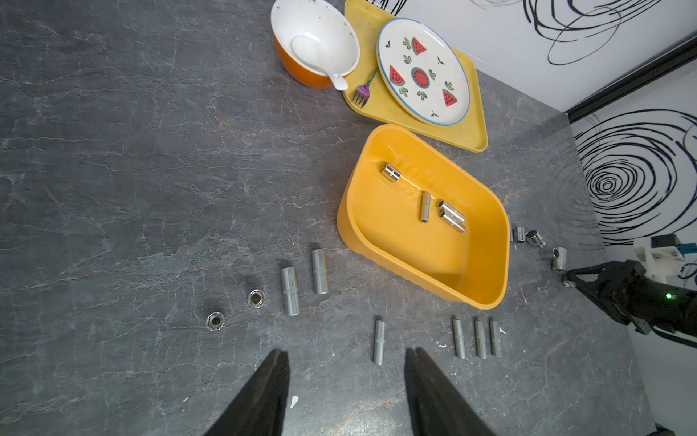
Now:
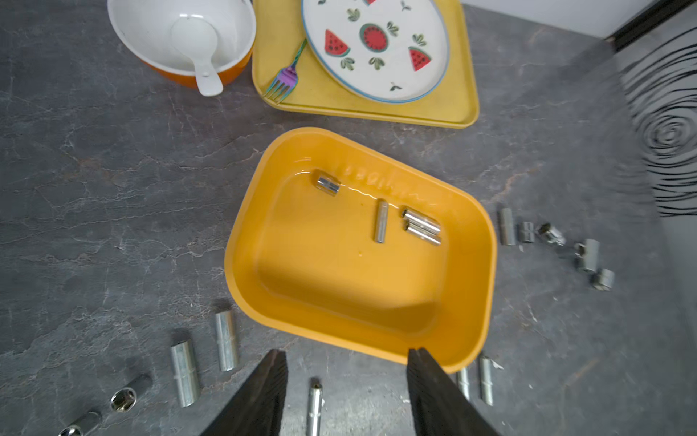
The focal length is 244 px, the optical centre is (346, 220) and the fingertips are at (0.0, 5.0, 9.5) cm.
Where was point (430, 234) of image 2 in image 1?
[458, 222]
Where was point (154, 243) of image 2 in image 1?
[269, 191]
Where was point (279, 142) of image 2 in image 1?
[378, 131]
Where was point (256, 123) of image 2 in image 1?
[340, 120]
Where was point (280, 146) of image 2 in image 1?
[378, 134]
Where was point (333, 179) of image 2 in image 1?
[396, 169]
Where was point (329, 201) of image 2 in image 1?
[390, 186]
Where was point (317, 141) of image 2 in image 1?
[399, 136]
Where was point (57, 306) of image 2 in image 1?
[197, 224]
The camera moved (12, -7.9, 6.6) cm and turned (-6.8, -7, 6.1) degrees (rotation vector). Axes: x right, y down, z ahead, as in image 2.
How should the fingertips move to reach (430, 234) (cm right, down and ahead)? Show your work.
Same point in image 1: (458, 222)
Lens distortion: small
Without the rotation = (458, 222) rotated by (6.8, 7, -6.1) degrees = (496, 178)
Shift in x = 496 - 430 = 66 px
Pixels from centre = 496 - 346 = 150 px
Depth = (focal length · move right - pixels from centre · move ahead) / shift = (244 · 12 - 150 · 6.6) / 66 = (2928 - 990) / 66 = 1938 / 66 = 29.4 cm
Right of the camera = (x - centre x) · depth / focal length = (430 - 346) · 29.4 / 244 = 10.1 cm
Down from the camera = (y - centre y) · depth / focal length = (234 - 220) · 29.4 / 244 = 1.7 cm
Offset = (right, down, depth) - fingertips = (10.1, 1.7, 29.4) - (0.0, 5.0, 9.5) = (10.1, -3.3, 19.9) cm
Between the fingers? no
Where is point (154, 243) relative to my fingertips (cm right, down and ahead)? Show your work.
Same point in image 1: (269, 191)
Lens distortion: small
Without the rotation = (269, 191) rotated by (6.8, 7, -6.1) degrees = (295, 169)
Shift in x = 295 - 154 = 141 px
Pixels from centre = 295 - 346 = -51 px
Depth = (focal length · move right - pixels from centre · move ahead) / shift = (244 · 12 - (-51) · 6.6) / 141 = (2928 - (-336.6)) / 141 = 3264.6 / 141 = 23.2 cm
Right of the camera ≈ -18.2 cm
Down from the camera ≈ 2.0 cm
Offset = (right, down, depth) - fingertips = (-18.2, 2.0, 23.2) - (0.0, 5.0, 9.5) = (-18.2, -3.0, 13.7) cm
Between the fingers? no
